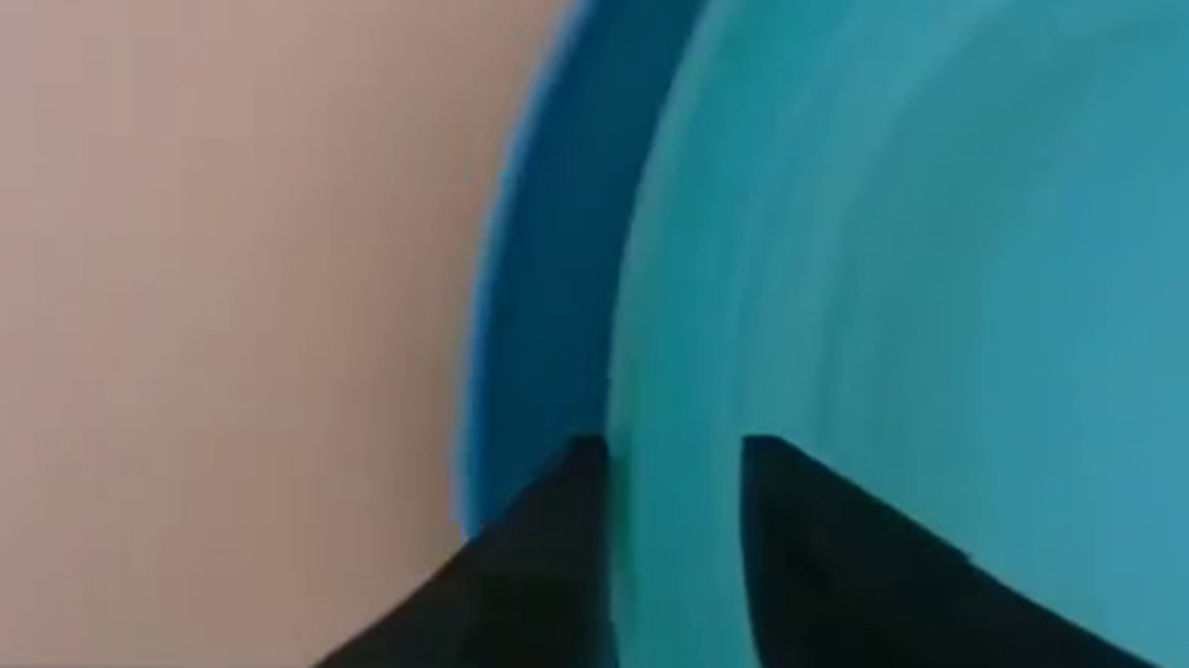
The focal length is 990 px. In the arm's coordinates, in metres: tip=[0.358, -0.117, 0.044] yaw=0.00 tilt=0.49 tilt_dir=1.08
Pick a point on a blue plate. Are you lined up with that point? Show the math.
Blue plate: pixel (544, 266)
Spot straight below the gripper: (642, 467)
Offset right in the image ≈ -0.011 m
Offset up in the image ≈ 0.025 m
Image right, in the arm's axes = (cos(yaw), sin(yaw)) = (cos(0.00), sin(0.00)) = (1.000, 0.000)
Image up, in the arm's axes = (-sin(yaw), cos(yaw)) = (0.000, 1.000)
Move = offset right * image right + offset up * image up = -0.011 * (1.000, 0.000) + 0.025 * (0.000, 1.000) = (-0.011, 0.025) m
Goal = tip + move = (0.358, -0.117) + (-0.011, 0.025) = (0.347, -0.092) m
Length of the move = sqrt((-0.011)^2 + 0.025^2) = 0.027 m
Lined up (within 0.02 m)? 0.027 >= 0.02, so no
